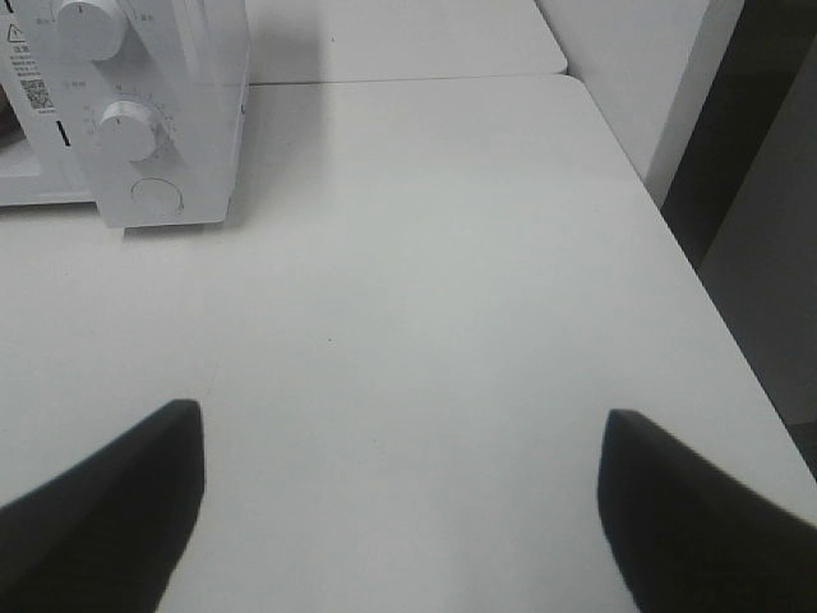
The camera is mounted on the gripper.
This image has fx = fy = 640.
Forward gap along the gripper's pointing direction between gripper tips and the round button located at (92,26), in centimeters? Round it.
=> About 30 centimeters.
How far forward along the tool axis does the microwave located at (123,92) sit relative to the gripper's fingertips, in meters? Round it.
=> About 0.34 meters.
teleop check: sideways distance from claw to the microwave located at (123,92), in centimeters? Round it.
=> 18 centimeters to the left.
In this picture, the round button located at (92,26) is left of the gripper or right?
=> Left.
